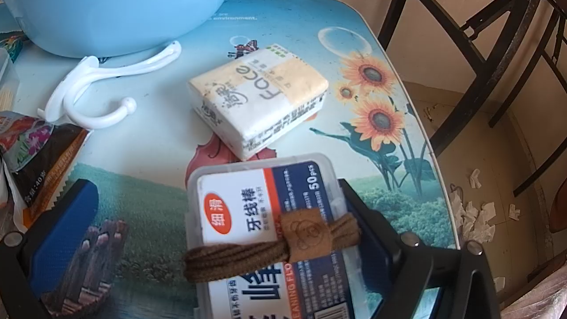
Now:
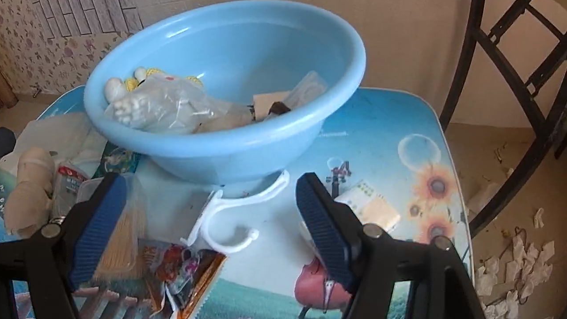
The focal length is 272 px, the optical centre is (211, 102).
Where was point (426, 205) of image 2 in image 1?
[360, 89]
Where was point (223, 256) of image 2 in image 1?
[89, 131]
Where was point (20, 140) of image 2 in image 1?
out of view
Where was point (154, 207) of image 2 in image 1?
[25, 92]
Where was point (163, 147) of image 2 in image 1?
out of view
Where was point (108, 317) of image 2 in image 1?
out of view
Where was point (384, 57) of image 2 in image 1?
hidden
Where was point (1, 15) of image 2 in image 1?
out of view
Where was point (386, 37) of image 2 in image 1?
out of view
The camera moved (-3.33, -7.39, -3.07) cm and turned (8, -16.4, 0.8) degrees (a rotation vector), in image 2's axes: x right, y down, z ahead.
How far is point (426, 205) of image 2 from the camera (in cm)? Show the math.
In image 1: (360, 89)
Lens distortion: too large to triangulate
Estimated depth ≈ 15.9 cm
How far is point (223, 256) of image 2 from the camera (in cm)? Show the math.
In image 1: (89, 131)
Lens distortion: too large to triangulate
Estimated depth ≈ 17.2 cm
